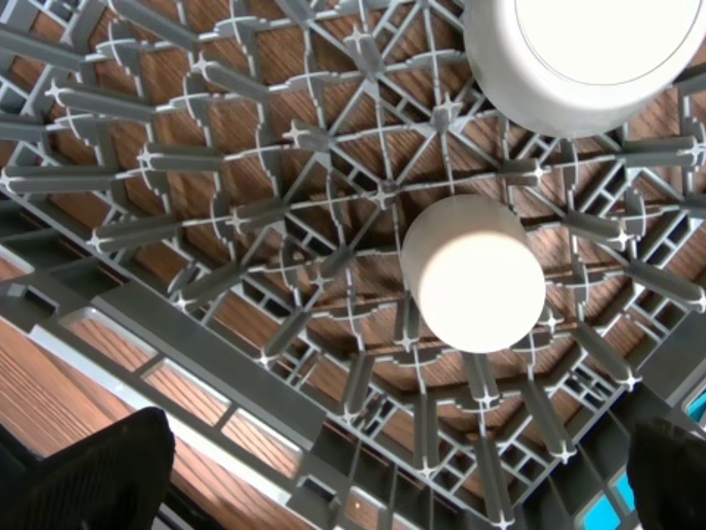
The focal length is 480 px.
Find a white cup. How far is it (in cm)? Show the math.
Position in the image: (575, 59)
Opposite edges: (472, 69), (683, 69)
Span in pixels = 683 − 472 = 211 px
Real span ≈ 10.0 cm
Distance = focal length × real span ÷ span in pixels = 480 × 10.0 ÷ 211 = 22.7 cm
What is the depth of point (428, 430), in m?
0.293
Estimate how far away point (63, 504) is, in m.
0.066
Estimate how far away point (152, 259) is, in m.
0.332
